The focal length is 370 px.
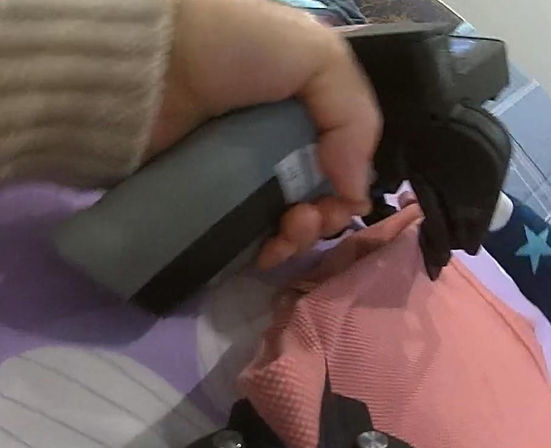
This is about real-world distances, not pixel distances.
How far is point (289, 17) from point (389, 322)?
13.3cm

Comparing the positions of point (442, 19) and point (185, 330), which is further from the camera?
point (442, 19)

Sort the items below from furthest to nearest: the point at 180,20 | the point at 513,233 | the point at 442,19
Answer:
the point at 442,19
the point at 513,233
the point at 180,20

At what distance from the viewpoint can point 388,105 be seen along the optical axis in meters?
0.119

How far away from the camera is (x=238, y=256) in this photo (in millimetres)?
109

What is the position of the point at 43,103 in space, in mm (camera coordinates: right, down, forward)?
(-52, -29, 69)

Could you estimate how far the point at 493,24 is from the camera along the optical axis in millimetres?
1018

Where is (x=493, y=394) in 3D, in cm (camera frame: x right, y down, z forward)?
(12.7, 9.6, 17.3)

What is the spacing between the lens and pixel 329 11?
66.6cm

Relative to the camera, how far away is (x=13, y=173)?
0.077m

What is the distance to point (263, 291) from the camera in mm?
150

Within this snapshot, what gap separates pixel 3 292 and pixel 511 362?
28.6 centimetres

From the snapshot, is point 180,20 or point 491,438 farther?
point 491,438

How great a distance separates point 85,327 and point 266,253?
0.062m

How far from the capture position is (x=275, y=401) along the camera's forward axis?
0.276ft

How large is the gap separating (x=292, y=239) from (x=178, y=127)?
0.049 metres

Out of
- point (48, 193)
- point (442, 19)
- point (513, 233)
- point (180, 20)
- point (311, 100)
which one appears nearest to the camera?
point (180, 20)

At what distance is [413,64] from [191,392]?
0.120m

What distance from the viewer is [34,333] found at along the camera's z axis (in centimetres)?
8.9

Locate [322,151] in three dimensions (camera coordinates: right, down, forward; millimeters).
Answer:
(14, -22, 113)

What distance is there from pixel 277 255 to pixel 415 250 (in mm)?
123

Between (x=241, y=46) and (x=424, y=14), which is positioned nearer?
(x=241, y=46)

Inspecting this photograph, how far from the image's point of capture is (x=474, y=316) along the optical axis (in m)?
0.221
